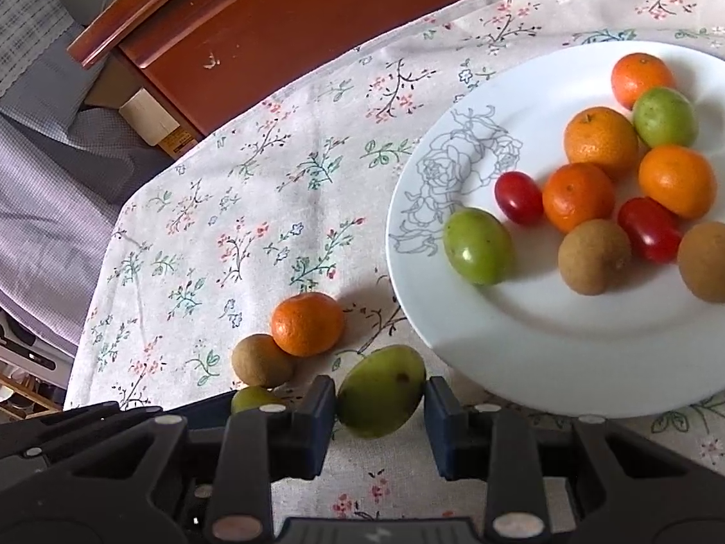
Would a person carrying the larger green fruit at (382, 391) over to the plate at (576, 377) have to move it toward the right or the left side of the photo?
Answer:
right
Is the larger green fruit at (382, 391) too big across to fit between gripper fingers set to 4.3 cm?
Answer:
no
